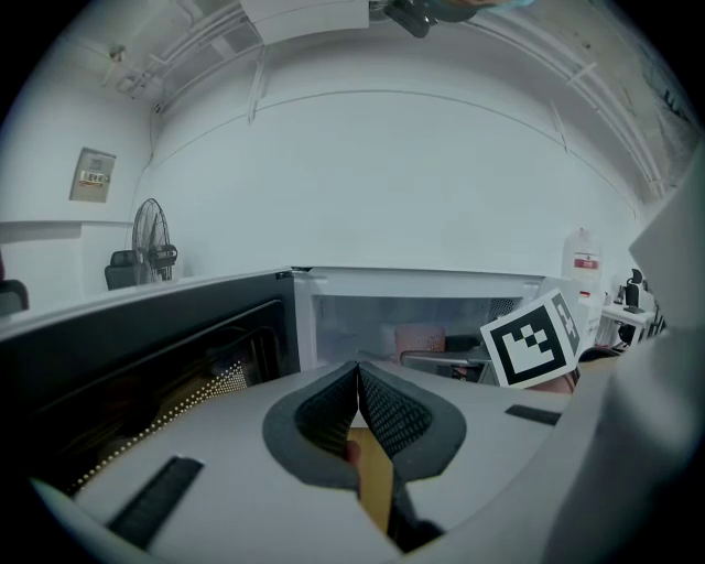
<question>dist the spot at pixel x=293, y=301 to the spot at pixel x=251, y=331?
(1) 29.0 centimetres
(2) 16.7 centimetres
(3) 5.5 centimetres
(4) 9.6 centimetres</question>
<answer>(3) 5.5 centimetres</answer>
<question>Tell me how far into the scene the spot at pixel x=214, y=360 sits, measured from the camera.
(1) 7.4 centimetres
(2) 3.9 centimetres</question>
<answer>(1) 7.4 centimetres</answer>
<question>am i right that the spot at pixel x=292, y=391 is further from camera than the spot at pixel x=251, y=331
(1) No
(2) Yes</question>
<answer>(1) No</answer>
<question>Could you estimate how far the spot at pixel x=293, y=301 is from the camera?
(1) 8.6 centimetres
(2) 4.9 centimetres
(3) 27.1 centimetres
(4) 15.3 centimetres</question>
<answer>(4) 15.3 centimetres</answer>
<question>From this vantage point, how far off is the spot at pixel x=409, y=279?
(1) 3.7 centimetres
(2) 7.7 centimetres
(3) 16.1 centimetres</question>
<answer>(3) 16.1 centimetres</answer>
